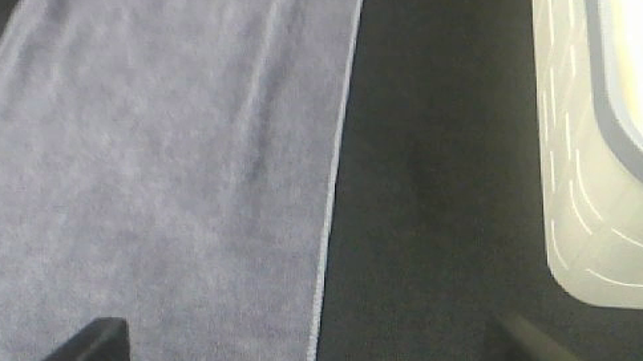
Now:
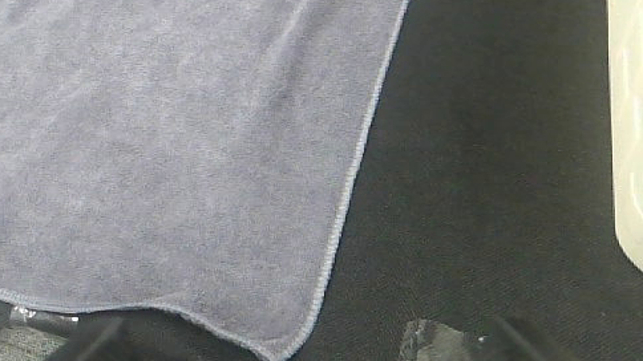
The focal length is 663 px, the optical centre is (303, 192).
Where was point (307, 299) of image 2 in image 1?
[303, 357]
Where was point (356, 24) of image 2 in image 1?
[311, 78]
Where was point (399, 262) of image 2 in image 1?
[373, 312]
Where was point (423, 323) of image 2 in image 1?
out of view
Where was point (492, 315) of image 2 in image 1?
[452, 349]
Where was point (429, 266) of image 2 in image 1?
[398, 312]
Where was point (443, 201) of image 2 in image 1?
[404, 249]
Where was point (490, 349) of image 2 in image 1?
on the gripper
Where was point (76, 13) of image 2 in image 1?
[60, 104]
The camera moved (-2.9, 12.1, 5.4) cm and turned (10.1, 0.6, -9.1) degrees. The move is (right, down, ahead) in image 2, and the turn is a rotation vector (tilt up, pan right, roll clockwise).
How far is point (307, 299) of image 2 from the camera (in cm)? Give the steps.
In image 1: (303, 357)
Lens distortion: small
With the camera's turn undone = (303, 357) rotated by (-10.1, -0.6, 9.1) degrees = (258, 485)
Parallax in y = 485 - 299 = 186 px
Pixels from centre = 485 - 192 = 293 px
Depth = (focal length * move down - pixels from centre * move ahead) / parallax = (663 * 12.1 - 293 * 5.4) / 186 = (8022.3 - 1582.2) / 186 = 6440.1 / 186 = 34.6 cm
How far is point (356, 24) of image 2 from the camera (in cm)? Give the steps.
In image 1: (311, 78)
Lens distortion: small
With the camera's turn undone = (311, 78) rotated by (-10.1, -0.6, 9.1) degrees = (312, 198)
Parallax in y = 198 - 24 = 174 px
Pixels from centre = 198 - 192 = 6 px
Depth = (focal length * move down - pixels from centre * move ahead) / parallax = (663 * 12.1 - 6 * 5.4) / 174 = (8022.3 - 32.4) / 174 = 7989.9 / 174 = 45.9 cm
